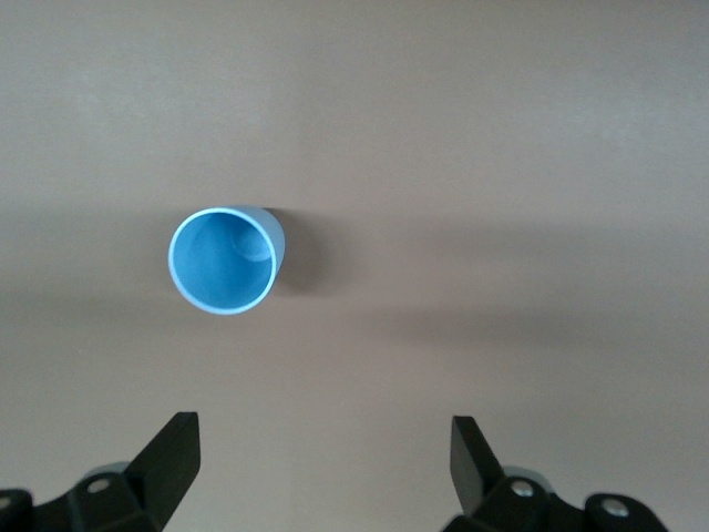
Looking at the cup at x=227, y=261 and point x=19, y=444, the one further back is point x=19, y=444.
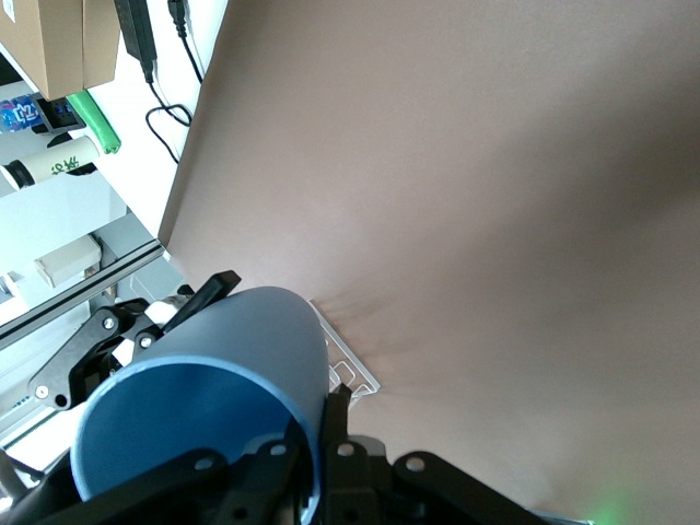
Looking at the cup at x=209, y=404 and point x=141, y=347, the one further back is point x=141, y=347.
